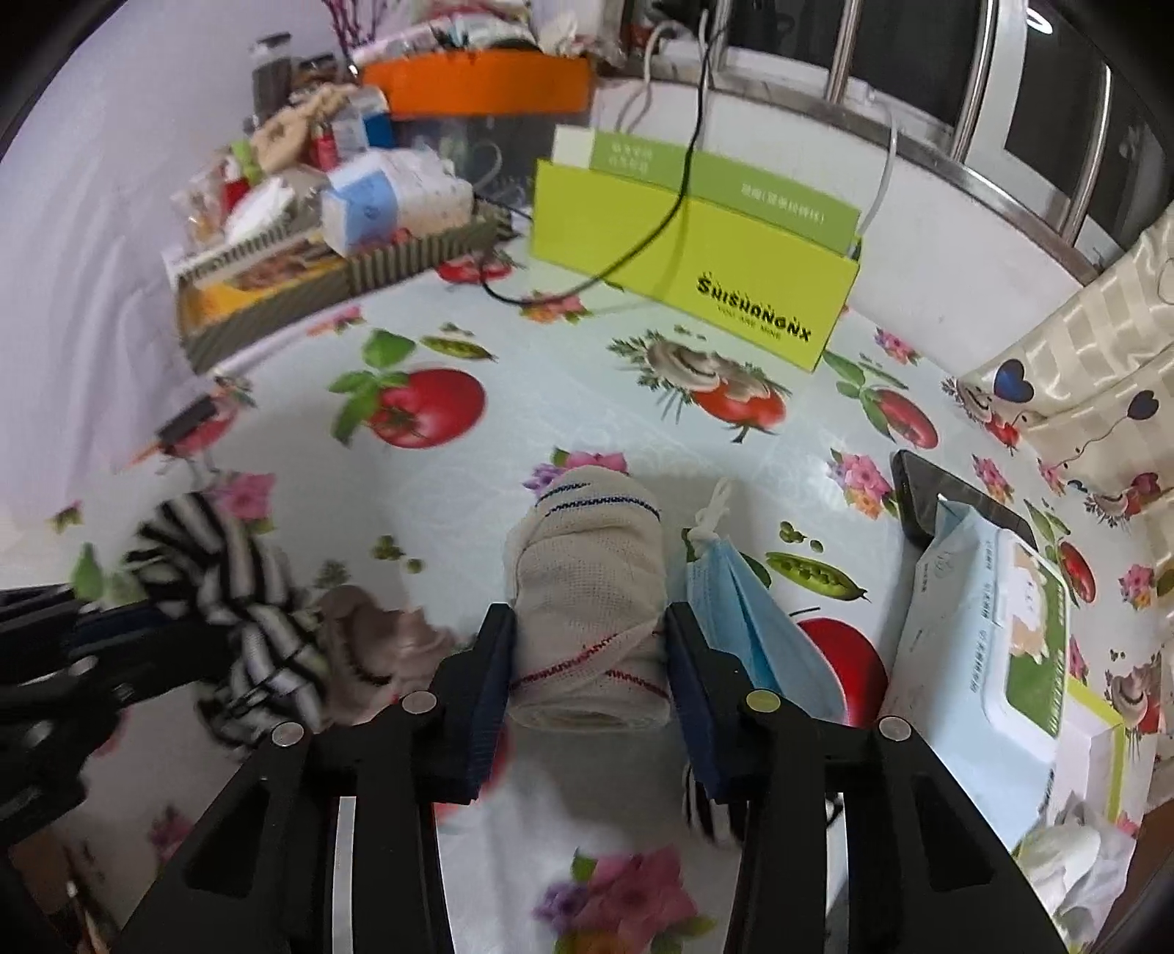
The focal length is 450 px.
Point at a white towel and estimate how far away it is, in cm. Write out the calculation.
Position in the image: (585, 558)
Endpoints: (510, 600), (665, 597)
Size in the image = sqrt((665 - 510)^2 + (600 - 597)^2) = 155 px
Actual size ≈ 4.0 cm
Distance = focal length * actual size / size in the image = 450 * 4.0 / 155 = 11.6 cm
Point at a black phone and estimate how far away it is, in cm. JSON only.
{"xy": [923, 481], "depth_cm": 22.9}
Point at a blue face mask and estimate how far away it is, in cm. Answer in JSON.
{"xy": [739, 621], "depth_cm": 14.4}
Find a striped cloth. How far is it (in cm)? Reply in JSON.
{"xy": [221, 555], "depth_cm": 8.8}
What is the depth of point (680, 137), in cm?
39.0
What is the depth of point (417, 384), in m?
0.24
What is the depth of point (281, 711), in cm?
9.3
